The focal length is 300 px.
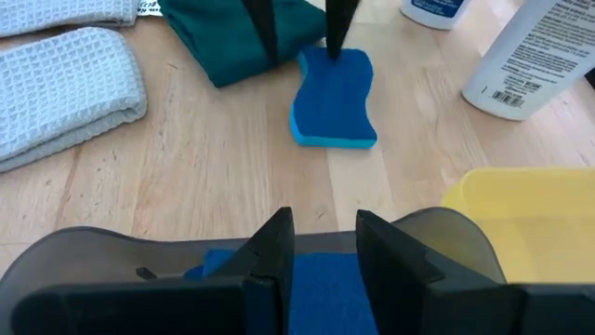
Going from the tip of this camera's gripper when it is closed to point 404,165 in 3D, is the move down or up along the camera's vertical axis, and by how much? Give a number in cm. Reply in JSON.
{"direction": "up", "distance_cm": 2.3}

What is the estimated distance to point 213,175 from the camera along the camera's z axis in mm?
227

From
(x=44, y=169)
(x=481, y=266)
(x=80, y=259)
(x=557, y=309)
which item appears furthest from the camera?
(x=44, y=169)

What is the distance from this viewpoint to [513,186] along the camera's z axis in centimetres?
19.1

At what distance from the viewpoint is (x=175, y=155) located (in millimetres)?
231

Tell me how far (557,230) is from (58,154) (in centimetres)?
38.5

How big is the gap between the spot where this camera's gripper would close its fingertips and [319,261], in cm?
3.1

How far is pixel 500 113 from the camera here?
27.8cm

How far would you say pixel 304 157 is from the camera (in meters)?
0.242

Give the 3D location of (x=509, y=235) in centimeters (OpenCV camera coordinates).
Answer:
(16.0, 5.0, 22.6)

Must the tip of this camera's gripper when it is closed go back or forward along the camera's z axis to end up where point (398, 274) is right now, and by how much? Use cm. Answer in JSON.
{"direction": "back", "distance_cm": 4.0}

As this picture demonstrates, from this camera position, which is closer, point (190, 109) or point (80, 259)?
point (80, 259)

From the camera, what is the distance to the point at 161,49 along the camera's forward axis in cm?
28.2

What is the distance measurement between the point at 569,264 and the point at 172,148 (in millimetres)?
311

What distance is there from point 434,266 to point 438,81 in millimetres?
284

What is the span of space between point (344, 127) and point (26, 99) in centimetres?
23.6

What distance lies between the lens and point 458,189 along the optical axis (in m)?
0.165

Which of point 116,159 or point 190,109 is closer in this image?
point 116,159

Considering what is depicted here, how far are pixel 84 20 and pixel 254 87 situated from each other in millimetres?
167

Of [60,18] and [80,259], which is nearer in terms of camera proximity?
[80,259]

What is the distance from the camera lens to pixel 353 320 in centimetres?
12.1

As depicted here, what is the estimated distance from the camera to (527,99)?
0.261m

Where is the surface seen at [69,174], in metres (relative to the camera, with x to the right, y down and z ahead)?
(-0.165, 0.003, 0.215)

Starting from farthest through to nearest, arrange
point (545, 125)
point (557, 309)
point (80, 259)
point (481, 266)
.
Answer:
1. point (545, 125)
2. point (80, 259)
3. point (481, 266)
4. point (557, 309)

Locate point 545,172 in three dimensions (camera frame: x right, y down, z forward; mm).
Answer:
(149, 1, 180)

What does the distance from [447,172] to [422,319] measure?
215mm

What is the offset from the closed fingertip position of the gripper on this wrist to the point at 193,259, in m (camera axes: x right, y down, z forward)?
(-0.076, 0.037, 0.080)
